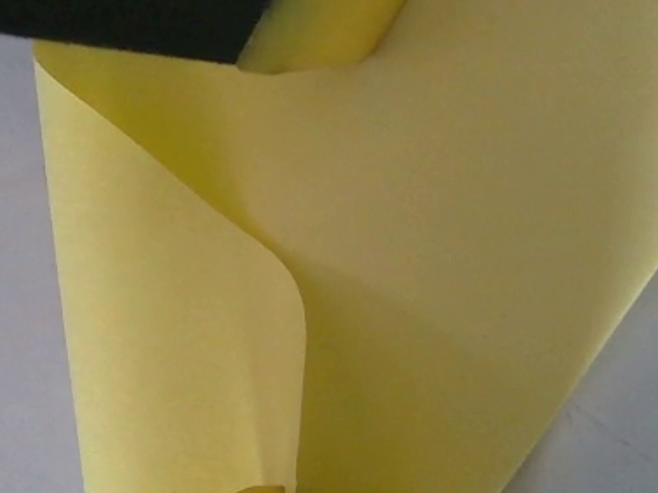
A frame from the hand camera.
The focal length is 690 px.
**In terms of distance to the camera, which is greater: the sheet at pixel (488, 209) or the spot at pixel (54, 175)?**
The spot at pixel (54, 175).

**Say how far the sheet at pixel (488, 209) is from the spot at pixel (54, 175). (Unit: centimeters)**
8 centimeters.

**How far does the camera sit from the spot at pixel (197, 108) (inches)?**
4 inches.

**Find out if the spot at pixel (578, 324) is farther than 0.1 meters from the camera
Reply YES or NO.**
NO.

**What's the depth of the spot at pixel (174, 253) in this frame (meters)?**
0.11 meters.

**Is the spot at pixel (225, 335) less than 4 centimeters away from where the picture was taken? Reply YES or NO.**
NO.

